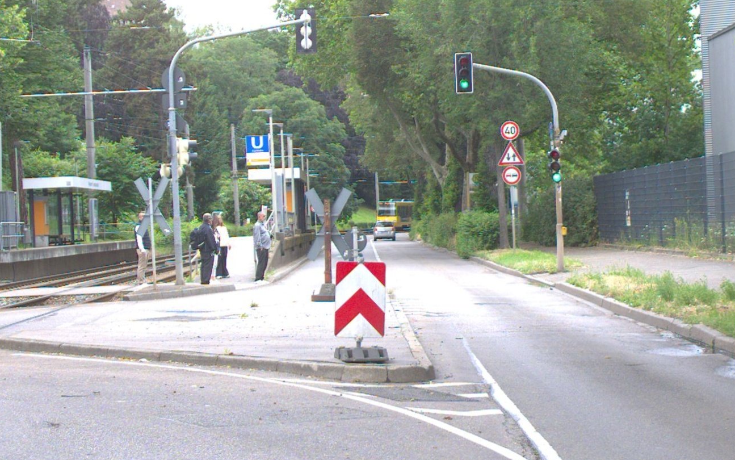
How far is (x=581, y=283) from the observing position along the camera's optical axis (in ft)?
132

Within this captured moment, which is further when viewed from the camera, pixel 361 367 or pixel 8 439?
pixel 361 367

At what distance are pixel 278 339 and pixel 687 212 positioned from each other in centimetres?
3387

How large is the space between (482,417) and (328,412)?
1242 mm

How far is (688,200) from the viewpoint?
55.3 m

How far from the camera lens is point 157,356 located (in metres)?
21.0

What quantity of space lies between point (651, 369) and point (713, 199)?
3187cm

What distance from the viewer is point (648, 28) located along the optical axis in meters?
76.1

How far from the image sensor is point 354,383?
61.5 ft

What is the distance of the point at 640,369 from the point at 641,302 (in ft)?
38.7

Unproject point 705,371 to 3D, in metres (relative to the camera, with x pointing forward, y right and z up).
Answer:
(20.25, 3.52, -1.46)

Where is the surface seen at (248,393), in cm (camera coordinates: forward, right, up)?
(1713, -105, -143)

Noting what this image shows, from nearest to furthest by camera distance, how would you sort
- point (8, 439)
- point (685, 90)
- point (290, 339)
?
point (8, 439), point (290, 339), point (685, 90)

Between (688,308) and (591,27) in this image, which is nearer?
(688,308)

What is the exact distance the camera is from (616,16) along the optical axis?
227 feet

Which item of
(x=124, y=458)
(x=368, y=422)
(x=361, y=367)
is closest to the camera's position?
(x=124, y=458)

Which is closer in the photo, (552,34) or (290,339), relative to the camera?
(290,339)

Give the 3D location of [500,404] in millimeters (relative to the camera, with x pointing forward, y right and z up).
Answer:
(16561, 1134, -1477)

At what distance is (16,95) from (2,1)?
7.95 m

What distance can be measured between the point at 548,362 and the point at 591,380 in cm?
231

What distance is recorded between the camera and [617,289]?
116ft

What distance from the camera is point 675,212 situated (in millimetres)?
57886

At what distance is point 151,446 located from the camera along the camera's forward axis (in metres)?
13.3
